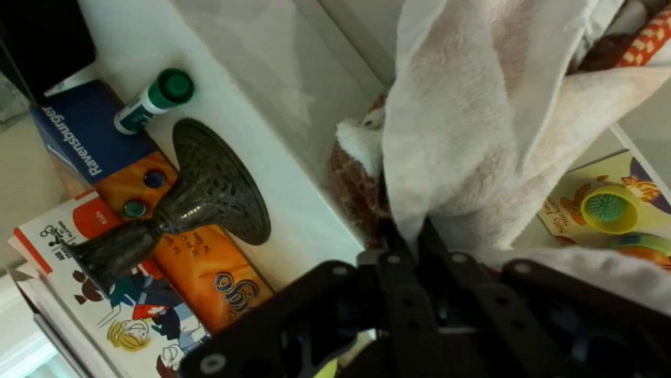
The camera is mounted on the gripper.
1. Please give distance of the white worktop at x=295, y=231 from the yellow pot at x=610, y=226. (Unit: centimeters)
42.2
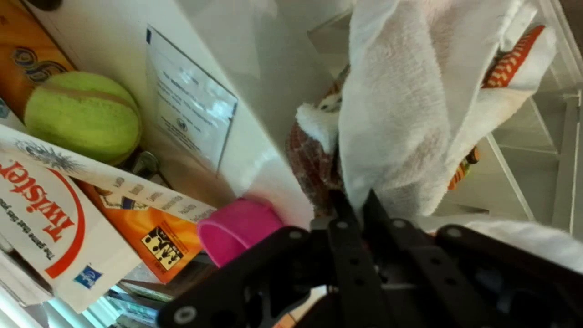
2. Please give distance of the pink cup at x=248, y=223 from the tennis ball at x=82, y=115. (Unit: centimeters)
11.3
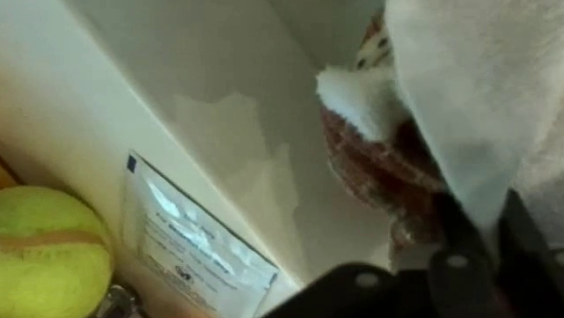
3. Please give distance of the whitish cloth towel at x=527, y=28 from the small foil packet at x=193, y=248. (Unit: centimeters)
14.6
